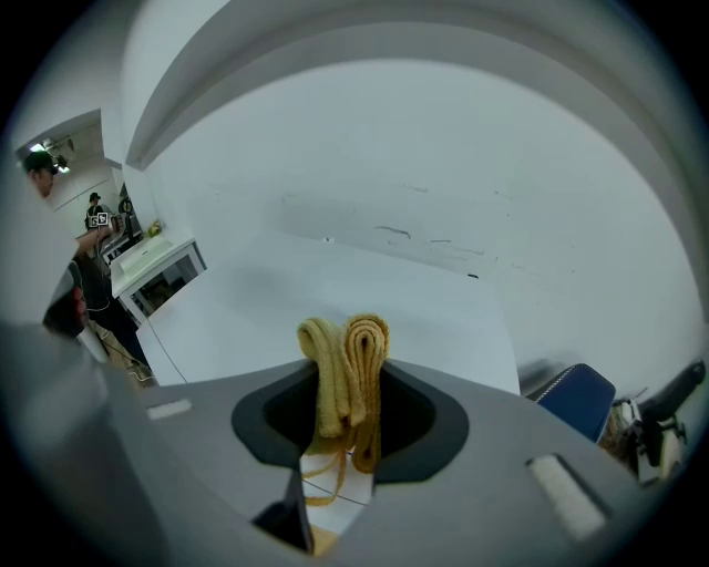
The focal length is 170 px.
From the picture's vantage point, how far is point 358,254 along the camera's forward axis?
265 mm

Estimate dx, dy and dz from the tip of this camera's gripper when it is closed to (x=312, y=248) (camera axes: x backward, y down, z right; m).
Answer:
(-0.171, -0.103, -0.064)

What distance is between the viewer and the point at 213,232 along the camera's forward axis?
2.163ft

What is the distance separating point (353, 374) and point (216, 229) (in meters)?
0.894

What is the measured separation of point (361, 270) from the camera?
23.7cm

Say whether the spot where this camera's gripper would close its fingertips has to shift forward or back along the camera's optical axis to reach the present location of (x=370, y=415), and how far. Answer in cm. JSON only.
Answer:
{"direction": "back", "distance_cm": 2.6}

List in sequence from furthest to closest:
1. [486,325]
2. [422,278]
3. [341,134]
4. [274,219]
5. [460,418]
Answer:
[274,219] → [341,134] → [422,278] → [486,325] → [460,418]

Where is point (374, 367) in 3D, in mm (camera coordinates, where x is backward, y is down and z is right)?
(-86, 49, 11)

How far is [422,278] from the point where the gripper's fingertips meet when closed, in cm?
16.5

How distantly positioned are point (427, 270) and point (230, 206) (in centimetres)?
68.1

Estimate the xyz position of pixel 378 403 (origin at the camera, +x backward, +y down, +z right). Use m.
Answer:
(-0.084, 0.074, 0.014)

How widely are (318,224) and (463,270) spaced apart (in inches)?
14.74

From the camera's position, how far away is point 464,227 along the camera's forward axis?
0.967 feet

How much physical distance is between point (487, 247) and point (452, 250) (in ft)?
0.251

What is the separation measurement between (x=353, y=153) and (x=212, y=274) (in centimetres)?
34.2

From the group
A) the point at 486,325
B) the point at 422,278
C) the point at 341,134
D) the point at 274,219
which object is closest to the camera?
the point at 486,325

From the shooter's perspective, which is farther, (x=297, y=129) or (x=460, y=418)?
(x=297, y=129)

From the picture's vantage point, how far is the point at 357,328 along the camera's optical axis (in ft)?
0.294

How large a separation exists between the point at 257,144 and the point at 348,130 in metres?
0.269

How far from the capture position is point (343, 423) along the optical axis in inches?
2.90

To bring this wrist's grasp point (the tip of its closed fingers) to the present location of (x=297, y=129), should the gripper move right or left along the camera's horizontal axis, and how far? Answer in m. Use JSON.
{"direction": "left", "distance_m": 0.122}

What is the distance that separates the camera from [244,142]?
349 millimetres

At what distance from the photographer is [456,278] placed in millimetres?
225

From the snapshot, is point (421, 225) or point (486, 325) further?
point (421, 225)

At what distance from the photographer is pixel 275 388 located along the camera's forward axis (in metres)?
0.062

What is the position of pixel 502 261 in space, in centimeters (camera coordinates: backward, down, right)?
(-29.5, -3.5, 32.2)

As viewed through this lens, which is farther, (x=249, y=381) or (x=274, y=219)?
(x=274, y=219)
